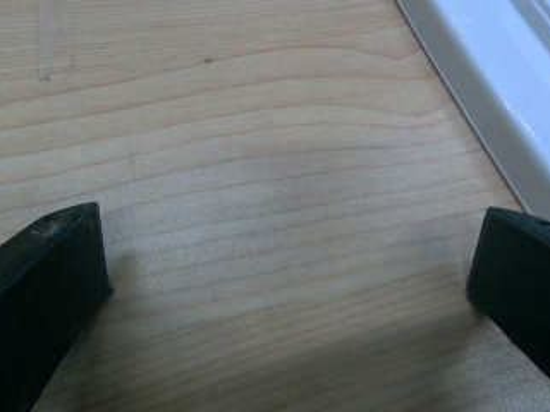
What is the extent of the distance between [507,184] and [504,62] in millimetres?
40

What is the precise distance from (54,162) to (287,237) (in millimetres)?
73

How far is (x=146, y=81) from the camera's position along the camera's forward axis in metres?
0.122

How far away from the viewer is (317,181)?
0.361 ft

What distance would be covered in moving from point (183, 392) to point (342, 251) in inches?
2.08

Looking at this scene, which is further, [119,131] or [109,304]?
[119,131]

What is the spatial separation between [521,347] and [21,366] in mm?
90

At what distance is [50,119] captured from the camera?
0.114 meters

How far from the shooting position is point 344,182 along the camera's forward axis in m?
0.110

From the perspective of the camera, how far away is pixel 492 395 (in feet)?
0.291

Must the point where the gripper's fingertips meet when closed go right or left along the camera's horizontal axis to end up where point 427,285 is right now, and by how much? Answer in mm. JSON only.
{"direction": "right", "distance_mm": 36}

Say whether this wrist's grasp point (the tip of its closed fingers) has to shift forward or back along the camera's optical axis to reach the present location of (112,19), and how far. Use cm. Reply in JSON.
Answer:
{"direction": "forward", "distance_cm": 1.9}

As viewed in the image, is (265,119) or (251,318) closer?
(251,318)

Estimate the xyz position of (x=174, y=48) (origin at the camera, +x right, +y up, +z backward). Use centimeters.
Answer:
(-3.5, 5.5, -12.9)

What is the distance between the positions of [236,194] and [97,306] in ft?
0.152

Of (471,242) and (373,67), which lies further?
(373,67)

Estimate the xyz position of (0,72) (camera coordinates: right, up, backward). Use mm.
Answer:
(-93, 45, -120)

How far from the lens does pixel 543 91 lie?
0.388 ft

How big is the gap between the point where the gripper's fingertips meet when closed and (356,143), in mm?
35

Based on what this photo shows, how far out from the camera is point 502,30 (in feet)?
0.424

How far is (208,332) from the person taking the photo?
3.57 inches

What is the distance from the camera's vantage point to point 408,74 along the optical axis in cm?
12.9

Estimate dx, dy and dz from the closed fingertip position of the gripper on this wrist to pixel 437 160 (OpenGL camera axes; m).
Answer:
(0.046, 0.021, -0.001)

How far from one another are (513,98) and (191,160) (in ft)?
0.321

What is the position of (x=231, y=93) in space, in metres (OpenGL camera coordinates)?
(-0.015, 0.037, -0.122)
